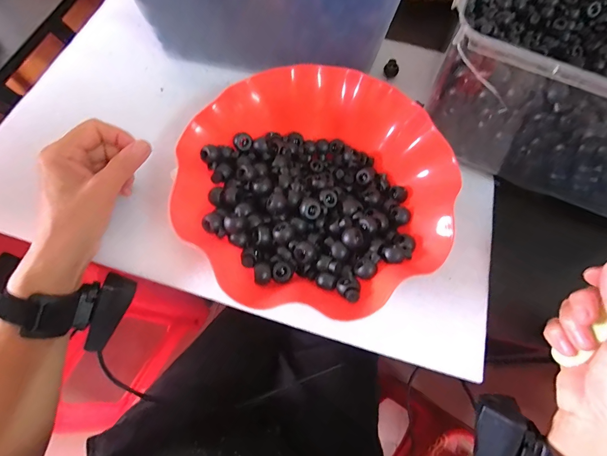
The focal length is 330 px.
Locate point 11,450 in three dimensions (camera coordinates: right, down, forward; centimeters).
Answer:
(-22.9, 17.5, 26.0)

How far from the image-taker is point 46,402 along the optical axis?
282 millimetres

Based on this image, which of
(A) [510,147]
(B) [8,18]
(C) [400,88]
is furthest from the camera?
(B) [8,18]

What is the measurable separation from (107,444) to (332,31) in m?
0.479

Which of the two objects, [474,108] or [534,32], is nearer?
[474,108]

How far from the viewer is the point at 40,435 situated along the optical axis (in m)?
0.283

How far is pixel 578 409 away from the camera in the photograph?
0.234 metres

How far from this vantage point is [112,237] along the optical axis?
0.323 meters

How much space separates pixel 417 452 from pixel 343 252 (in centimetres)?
46.1

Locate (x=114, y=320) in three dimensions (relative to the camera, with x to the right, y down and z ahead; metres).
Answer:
(-0.182, 0.089, 0.320)

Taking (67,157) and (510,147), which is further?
(510,147)

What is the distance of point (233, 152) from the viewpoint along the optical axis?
0.974ft

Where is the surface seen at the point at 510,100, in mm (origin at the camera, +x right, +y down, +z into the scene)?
(160, -98, 256)

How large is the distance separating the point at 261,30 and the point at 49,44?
31.9cm

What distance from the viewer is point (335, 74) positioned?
0.311 metres

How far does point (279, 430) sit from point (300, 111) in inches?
12.78

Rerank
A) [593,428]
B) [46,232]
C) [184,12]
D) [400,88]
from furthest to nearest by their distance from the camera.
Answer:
1. [400,88]
2. [184,12]
3. [46,232]
4. [593,428]

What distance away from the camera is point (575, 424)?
0.233 meters

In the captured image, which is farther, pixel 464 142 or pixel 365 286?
pixel 464 142

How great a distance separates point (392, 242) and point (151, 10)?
35.1cm

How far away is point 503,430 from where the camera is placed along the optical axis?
9.90 inches

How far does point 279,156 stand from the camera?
0.991 ft

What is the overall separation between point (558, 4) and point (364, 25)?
244mm
